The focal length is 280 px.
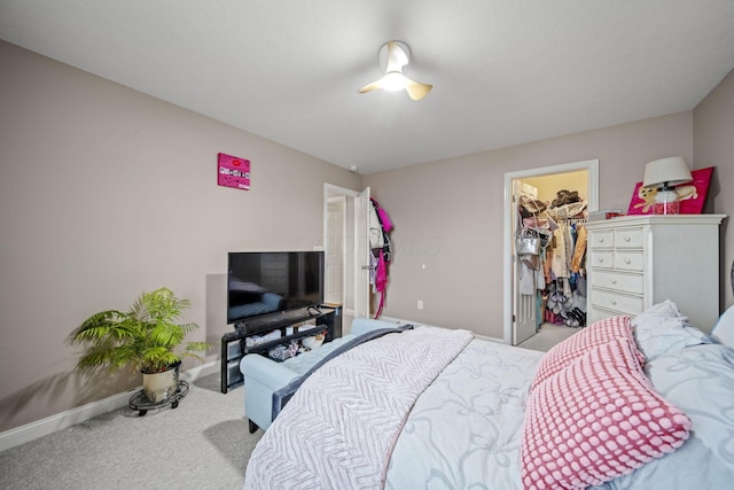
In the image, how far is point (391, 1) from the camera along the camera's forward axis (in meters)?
1.37

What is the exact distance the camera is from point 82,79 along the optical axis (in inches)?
75.9

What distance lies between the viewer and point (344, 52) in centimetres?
173

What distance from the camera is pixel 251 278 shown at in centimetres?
256

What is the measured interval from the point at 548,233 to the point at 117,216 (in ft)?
15.3

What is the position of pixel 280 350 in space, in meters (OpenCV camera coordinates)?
(-0.78, 0.95, 2.51)

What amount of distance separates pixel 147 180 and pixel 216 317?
4.34ft

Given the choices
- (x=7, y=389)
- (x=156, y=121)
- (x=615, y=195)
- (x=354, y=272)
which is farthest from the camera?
(x=354, y=272)

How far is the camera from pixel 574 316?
406cm

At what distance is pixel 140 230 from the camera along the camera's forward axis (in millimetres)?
2191

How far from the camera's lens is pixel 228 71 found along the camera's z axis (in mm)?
1935

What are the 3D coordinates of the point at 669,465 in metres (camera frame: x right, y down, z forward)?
(0.69, 0.50, 0.63)

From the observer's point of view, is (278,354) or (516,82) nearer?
(516,82)

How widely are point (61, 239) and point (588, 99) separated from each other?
13.1 feet

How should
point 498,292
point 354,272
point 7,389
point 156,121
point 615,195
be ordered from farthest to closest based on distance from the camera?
1. point 354,272
2. point 498,292
3. point 615,195
4. point 156,121
5. point 7,389

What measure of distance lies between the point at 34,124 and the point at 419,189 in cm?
362

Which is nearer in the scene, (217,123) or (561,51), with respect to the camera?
(561,51)

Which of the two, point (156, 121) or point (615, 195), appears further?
point (615, 195)

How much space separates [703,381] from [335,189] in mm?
3748

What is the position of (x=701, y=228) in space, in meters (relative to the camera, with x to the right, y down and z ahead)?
(2.30, -0.11, 1.91)

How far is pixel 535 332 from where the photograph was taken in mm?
3768

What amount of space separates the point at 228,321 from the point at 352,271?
7.46 ft

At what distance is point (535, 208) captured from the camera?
3.83m
